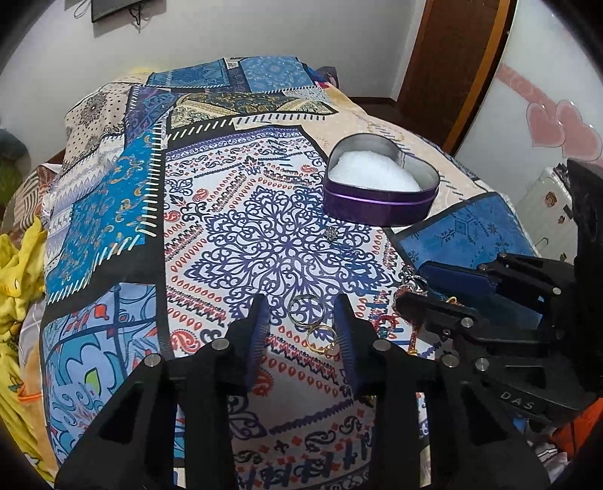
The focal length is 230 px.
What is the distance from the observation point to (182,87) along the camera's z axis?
1.556ft

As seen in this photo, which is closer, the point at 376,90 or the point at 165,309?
the point at 165,309

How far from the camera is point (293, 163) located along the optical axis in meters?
0.228

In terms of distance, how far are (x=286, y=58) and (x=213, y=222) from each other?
706mm

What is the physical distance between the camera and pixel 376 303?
0.139m

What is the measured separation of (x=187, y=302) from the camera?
0.117 metres

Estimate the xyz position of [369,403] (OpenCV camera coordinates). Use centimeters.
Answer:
(3.7, 8.6, 9.9)

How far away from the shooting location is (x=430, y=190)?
15.4 centimetres

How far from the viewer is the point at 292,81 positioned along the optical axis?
1.836ft

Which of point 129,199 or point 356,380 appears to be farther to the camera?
point 129,199

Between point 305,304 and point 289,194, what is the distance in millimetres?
100

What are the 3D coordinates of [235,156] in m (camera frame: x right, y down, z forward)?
(-0.069, -0.090, 0.222)

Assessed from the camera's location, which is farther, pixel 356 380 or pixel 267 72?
pixel 267 72

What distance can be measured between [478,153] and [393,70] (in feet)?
4.310

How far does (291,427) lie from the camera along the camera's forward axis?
3.20 inches

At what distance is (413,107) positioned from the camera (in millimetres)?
1636

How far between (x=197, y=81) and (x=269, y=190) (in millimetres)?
601

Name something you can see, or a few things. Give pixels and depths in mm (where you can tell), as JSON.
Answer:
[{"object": "small silver flower ring", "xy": [332, 233]}, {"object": "gold ring", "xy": [320, 337]}, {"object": "purple heart-shaped tin", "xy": [377, 204], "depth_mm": 160}]
